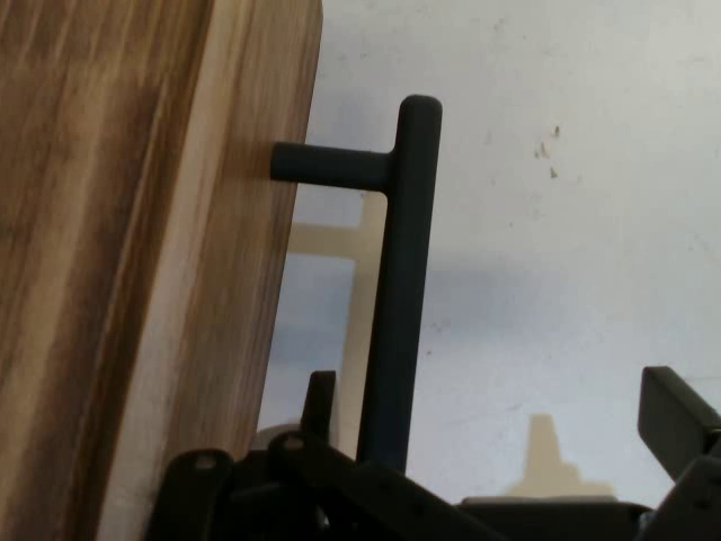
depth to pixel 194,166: 157 mm
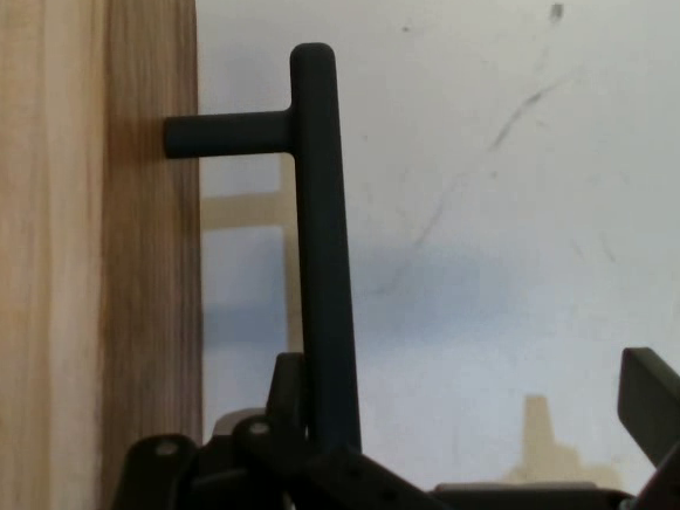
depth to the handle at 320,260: 192 mm
